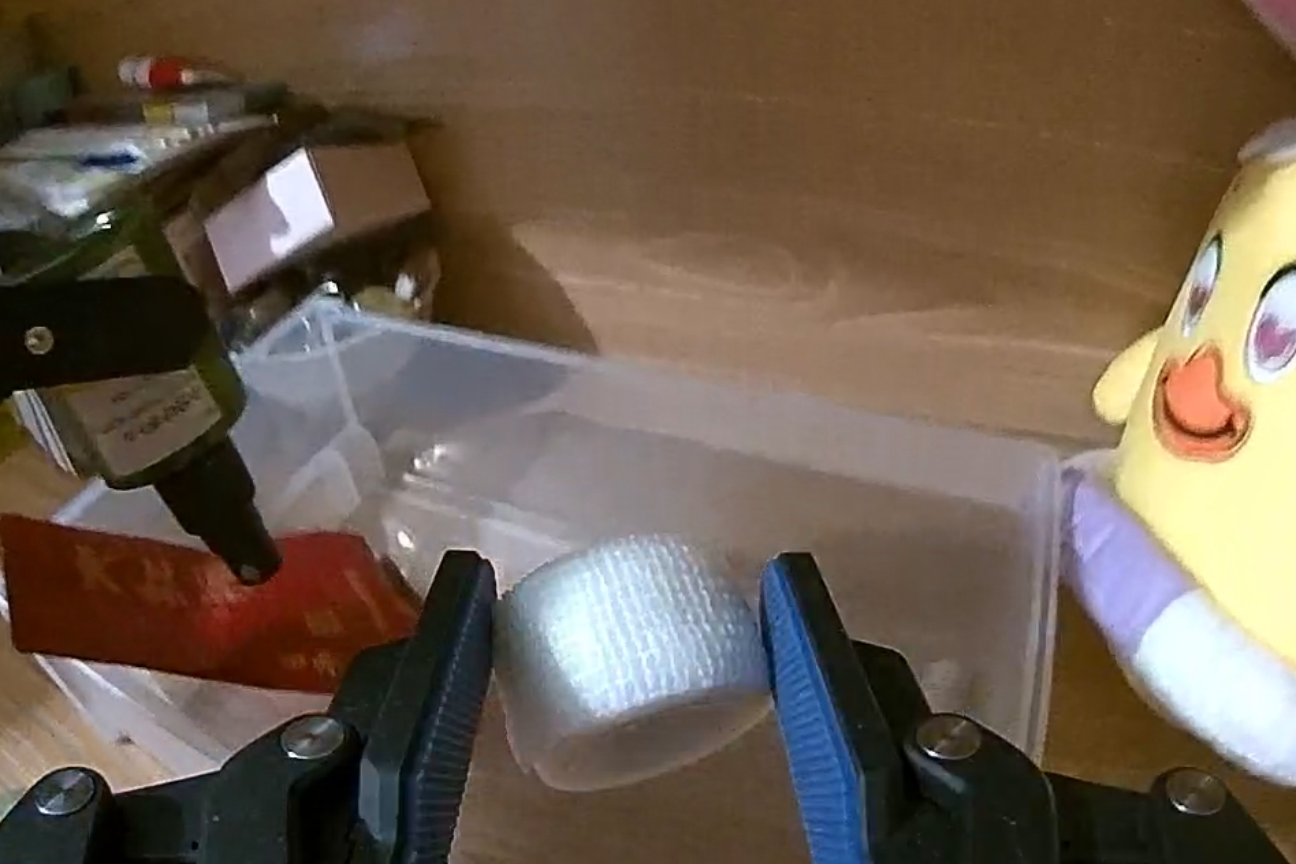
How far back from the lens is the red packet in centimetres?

18.2

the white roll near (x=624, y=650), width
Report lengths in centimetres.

3.6

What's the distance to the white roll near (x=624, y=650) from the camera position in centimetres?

10.4

